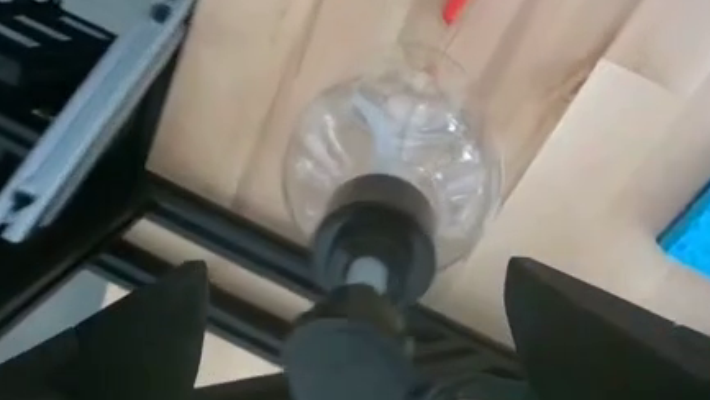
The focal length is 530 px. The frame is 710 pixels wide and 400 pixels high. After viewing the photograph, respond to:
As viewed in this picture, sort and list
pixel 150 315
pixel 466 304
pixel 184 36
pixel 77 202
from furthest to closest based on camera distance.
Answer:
1. pixel 466 304
2. pixel 184 36
3. pixel 77 202
4. pixel 150 315

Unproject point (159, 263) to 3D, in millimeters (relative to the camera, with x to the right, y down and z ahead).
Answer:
(-124, 40, 328)

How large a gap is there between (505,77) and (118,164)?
8.59 inches

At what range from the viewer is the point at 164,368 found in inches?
3.13

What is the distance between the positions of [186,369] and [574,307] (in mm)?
65

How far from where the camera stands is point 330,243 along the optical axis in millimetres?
125

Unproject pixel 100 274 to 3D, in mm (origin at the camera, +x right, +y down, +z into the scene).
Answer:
(-159, 47, 321)

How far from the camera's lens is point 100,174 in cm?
28.6

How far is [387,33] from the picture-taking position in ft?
0.880

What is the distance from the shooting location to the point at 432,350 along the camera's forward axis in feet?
0.957

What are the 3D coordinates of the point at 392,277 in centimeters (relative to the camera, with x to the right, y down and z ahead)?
(0.8, 1.7, 12.0)

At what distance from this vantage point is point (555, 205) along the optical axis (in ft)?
0.952

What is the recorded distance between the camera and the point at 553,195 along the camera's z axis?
0.946 ft

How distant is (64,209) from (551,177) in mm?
247

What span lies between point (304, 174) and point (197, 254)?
0.179m

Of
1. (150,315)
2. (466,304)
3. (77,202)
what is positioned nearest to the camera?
(150,315)

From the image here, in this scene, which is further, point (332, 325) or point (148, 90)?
point (148, 90)

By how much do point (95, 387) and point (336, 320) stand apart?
40mm

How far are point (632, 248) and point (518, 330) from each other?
22.2 cm

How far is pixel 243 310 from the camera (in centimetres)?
32.7

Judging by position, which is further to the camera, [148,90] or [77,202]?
[148,90]

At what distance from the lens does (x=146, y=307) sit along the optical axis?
0.078 meters
